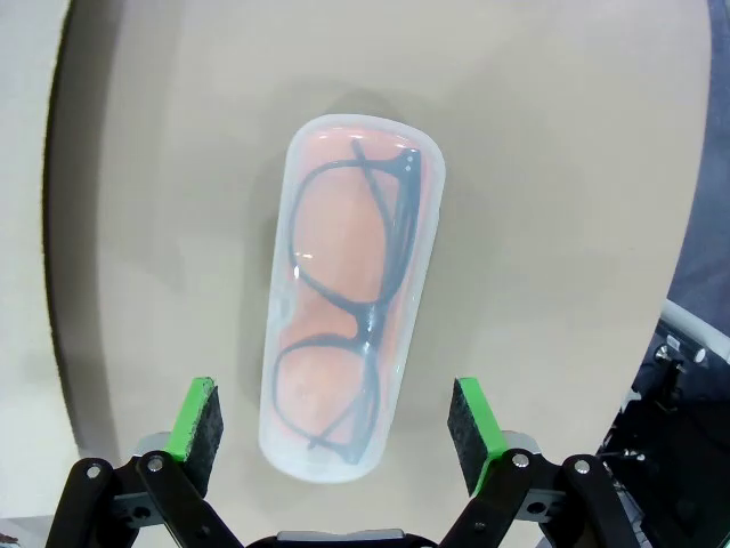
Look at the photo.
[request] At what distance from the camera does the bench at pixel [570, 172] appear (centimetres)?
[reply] 18 cm.
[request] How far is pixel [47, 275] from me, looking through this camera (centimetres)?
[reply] 17 cm.
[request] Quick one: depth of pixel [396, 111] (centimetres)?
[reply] 17 cm.
